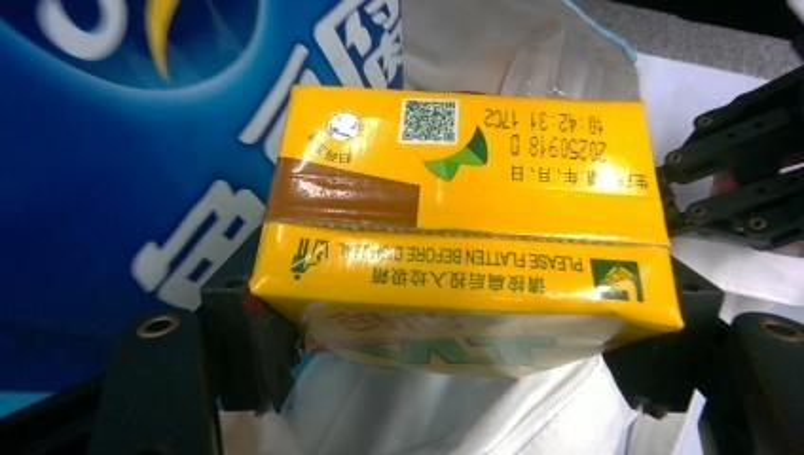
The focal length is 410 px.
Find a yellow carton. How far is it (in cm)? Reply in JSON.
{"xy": [465, 254], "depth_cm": 6.9}
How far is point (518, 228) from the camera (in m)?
0.070
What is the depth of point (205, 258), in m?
0.098
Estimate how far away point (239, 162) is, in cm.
10.1
